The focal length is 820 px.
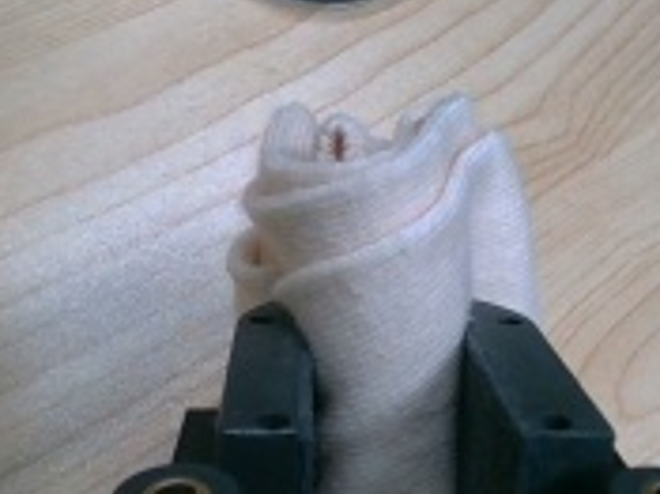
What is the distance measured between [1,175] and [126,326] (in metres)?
0.037

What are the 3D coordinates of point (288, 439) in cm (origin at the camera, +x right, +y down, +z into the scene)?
(-0.4, 1.8, 7.5)

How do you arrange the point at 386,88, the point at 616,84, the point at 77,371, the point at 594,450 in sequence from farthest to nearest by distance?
the point at 616,84 → the point at 386,88 → the point at 77,371 → the point at 594,450

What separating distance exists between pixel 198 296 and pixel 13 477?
0.045m

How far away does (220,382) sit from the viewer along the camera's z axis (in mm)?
141

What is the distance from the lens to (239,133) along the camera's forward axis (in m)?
0.170

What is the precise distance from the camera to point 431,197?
0.326ft

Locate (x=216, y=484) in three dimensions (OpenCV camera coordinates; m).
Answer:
(-0.010, 0.021, 0.070)

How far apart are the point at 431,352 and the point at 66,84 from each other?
10.4cm

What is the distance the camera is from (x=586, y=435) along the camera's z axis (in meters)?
0.074

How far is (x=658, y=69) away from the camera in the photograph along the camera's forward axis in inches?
8.92

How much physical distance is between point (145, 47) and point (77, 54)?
0.57 inches

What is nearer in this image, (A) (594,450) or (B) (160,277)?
(A) (594,450)

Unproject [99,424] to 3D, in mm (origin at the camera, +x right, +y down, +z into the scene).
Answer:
(-38, 29, 131)

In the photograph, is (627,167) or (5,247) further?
(627,167)

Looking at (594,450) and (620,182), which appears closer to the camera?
(594,450)

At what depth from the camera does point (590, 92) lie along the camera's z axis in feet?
0.698

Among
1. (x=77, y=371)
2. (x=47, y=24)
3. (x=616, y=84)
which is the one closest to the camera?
(x=77, y=371)

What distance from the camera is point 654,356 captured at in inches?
6.91

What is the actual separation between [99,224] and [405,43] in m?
0.090

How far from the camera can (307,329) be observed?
0.312 ft

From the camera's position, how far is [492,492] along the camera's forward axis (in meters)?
0.082
